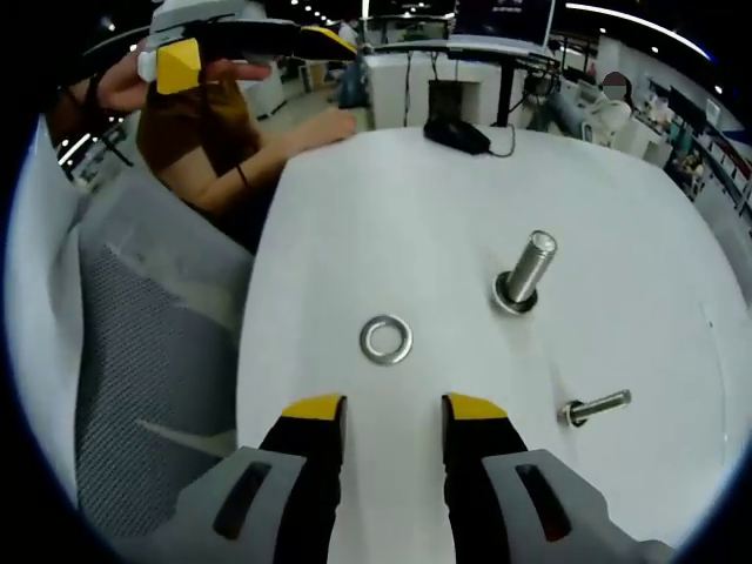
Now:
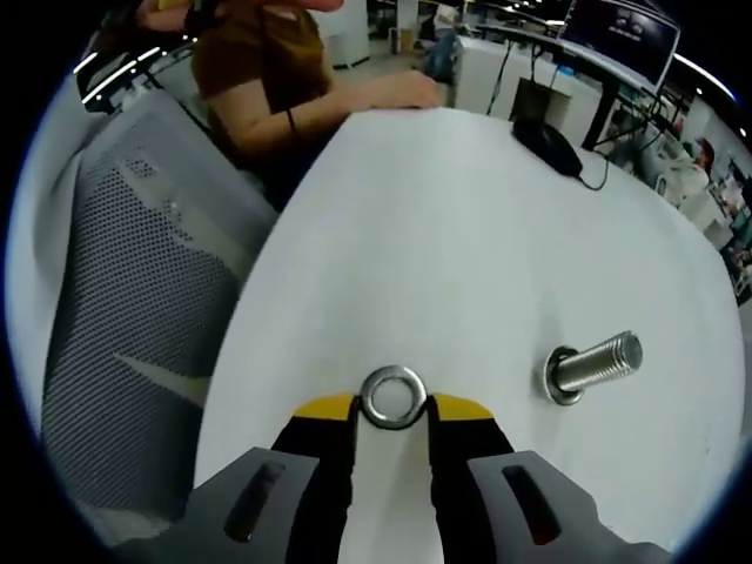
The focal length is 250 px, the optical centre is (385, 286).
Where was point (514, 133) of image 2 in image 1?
[426, 135]
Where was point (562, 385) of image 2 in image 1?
[515, 299]
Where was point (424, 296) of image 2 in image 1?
[386, 274]
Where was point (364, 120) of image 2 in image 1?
[301, 161]
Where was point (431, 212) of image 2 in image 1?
[374, 216]
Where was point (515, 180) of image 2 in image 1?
[434, 172]
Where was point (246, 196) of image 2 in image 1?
[225, 245]
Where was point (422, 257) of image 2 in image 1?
[376, 249]
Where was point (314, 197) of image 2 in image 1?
[280, 233]
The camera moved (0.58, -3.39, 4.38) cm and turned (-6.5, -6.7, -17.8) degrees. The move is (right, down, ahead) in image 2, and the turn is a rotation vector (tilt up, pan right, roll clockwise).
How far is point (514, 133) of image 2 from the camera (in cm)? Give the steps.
Same point in image 1: (426, 135)
Lens distortion: too large to triangulate
Depth by eye ≈ 25.9 cm
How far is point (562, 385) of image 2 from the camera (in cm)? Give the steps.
Same point in image 1: (515, 299)
Lens distortion: too large to triangulate
Depth by eye ≈ 10.5 cm
